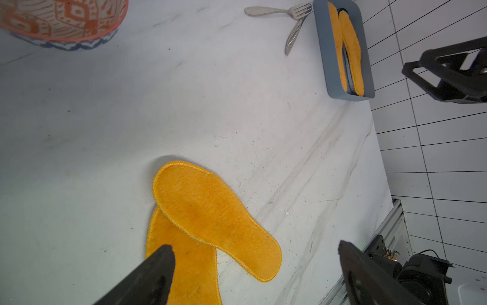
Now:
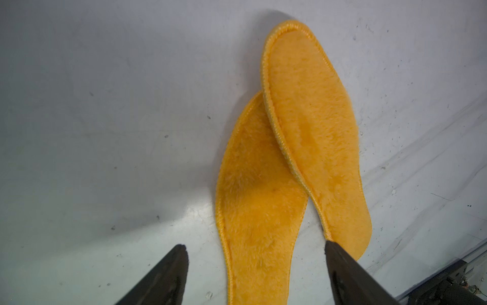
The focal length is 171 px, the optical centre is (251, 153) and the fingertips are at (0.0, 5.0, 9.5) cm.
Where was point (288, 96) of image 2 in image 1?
[174, 200]
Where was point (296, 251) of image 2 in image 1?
[223, 286]
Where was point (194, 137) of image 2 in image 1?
[124, 243]
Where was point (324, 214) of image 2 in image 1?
[231, 252]
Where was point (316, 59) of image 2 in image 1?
[189, 172]
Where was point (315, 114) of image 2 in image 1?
[198, 199]
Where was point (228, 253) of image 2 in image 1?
out of view
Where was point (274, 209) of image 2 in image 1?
[191, 264]
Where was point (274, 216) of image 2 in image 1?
[193, 269]
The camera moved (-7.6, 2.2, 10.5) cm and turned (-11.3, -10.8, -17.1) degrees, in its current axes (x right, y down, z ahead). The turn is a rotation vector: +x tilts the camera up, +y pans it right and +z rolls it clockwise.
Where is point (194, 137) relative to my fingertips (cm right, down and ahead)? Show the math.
In image 1: (124, 243)
Lens distortion: small
With the camera's turn undone = (124, 243) rotated by (11.3, 10.8, 17.1) degrees = (161, 167)
Parallax in x = 161 - 194 = -33 px
Pixels from centre = 161 - 251 = -90 px
Depth = (focal length × move right - pixels from centre × move ahead) / parallax = (171 × (-7.6) - (-90) × 10.5) / (-33) = (-1299.6 - (-945)) / (-33) = -354.6 / (-33) = 10.7 cm
Right of the camera = (x - centre x) × depth / focal length = (194 - 251) × 10.7 / 171 = -3.6 cm
Down from the camera = (y - centre y) × depth / focal length = (137 - 153) × 10.7 / 171 = -1.0 cm
From the fingertips = (right, down, depth) - fingertips = (-3.6, -1.0, 10.7) - (0.0, 5.0, 9.5) = (-3.6, -6.0, 1.2) cm
If I closed now, would that point be between the fingertips? no
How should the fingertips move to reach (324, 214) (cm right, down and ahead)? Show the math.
In image 1: (231, 252)
Lens distortion: small
With the camera's turn undone = (231, 252) rotated by (11.3, 10.8, 17.1) degrees = (243, 206)
Parallax in x = 243 - 324 = -81 px
Pixels from centre = 243 - 251 = -8 px
Depth = (focal length × move right - pixels from centre × move ahead) / parallax = (171 × (-7.6) - (-8) × 10.5) / (-81) = (-1299.6 - (-84)) / (-81) = -1215.6 / (-81) = 15.0 cm
Right of the camera ≈ 6.4 cm
Down from the camera ≈ 5.0 cm
From the fingertips = (right, down, depth) - fingertips = (6.4, 5.0, 15.0) - (0.0, 5.0, 9.5) = (6.4, 0.0, 5.5) cm
If I closed now, would that point be between the fingertips? no
